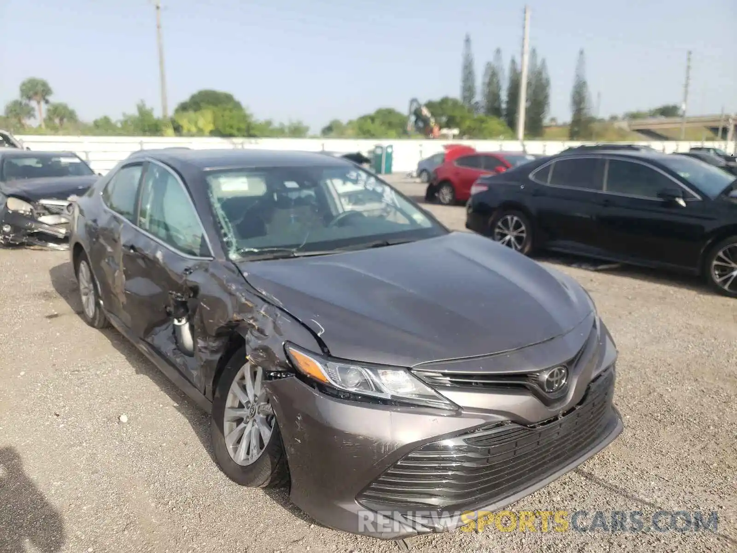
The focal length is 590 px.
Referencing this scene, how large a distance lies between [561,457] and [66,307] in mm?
5127

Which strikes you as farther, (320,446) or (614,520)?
(614,520)

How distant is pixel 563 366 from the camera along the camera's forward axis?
2.38 m

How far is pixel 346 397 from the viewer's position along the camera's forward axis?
2.18 meters

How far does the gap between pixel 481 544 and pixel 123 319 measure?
2.88m

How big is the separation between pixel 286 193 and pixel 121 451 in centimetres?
174

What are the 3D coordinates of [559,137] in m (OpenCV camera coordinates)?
(21.79, -15.90, 66.88)

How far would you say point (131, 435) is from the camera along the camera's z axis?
134 inches

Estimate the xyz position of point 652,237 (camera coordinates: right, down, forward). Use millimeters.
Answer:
(3228, -443, 6672)

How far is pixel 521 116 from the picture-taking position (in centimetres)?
3588

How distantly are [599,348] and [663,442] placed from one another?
100 cm

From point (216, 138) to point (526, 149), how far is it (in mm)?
17438

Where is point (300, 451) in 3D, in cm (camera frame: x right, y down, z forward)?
(-27, 68, 228)

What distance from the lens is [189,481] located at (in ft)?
9.59

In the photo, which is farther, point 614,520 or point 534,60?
point 534,60

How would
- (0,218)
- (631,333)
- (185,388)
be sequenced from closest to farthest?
(185,388)
(631,333)
(0,218)

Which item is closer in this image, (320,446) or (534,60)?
(320,446)

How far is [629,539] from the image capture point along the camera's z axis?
8.20ft

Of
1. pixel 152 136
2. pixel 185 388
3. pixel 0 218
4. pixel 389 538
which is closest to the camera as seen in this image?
pixel 389 538

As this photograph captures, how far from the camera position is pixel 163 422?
3.52m

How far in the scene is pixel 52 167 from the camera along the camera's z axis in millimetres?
9555

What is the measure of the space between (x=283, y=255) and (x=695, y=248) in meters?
5.16

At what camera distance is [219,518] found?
263 cm
